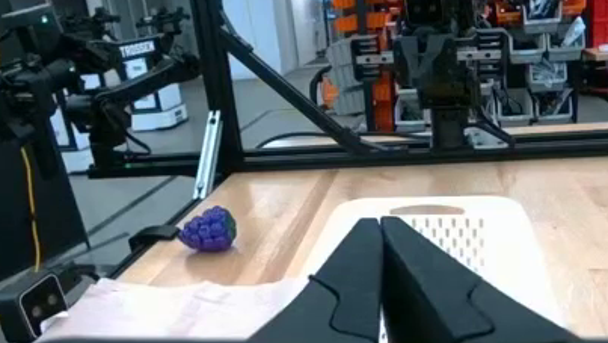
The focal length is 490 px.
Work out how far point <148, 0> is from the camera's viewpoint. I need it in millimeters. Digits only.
5340

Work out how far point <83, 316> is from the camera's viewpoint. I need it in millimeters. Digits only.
499

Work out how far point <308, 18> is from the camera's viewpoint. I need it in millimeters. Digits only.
5500

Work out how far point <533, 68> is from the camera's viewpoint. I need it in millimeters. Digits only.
2549

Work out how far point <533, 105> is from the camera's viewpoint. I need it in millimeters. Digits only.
2643

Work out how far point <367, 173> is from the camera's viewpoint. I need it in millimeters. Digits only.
827

